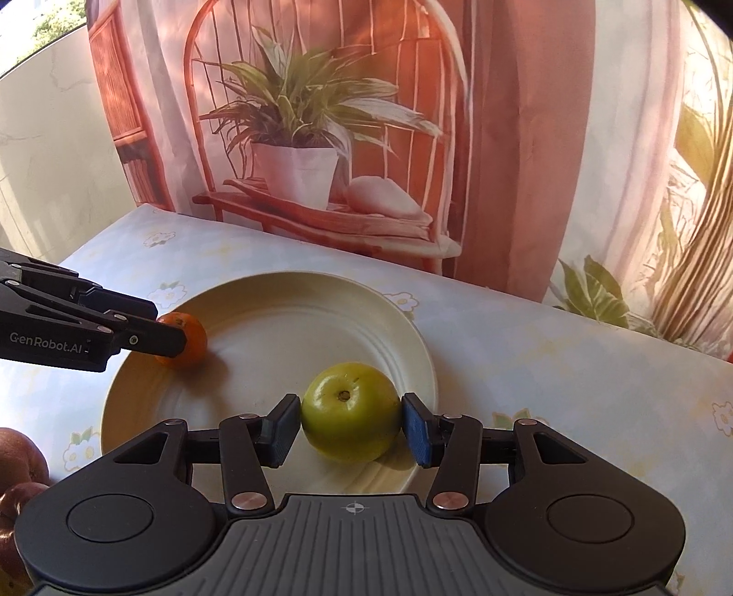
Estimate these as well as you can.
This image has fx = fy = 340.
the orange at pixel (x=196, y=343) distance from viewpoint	0.206 m.
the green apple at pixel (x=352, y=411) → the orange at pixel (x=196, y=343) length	0.130 m.
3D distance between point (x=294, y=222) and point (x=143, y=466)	0.439 m.
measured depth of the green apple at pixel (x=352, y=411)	0.124 m.
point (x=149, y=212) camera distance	0.468 m.
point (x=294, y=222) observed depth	0.464 m.
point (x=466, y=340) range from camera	0.222 m.
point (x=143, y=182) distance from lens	0.583 m.
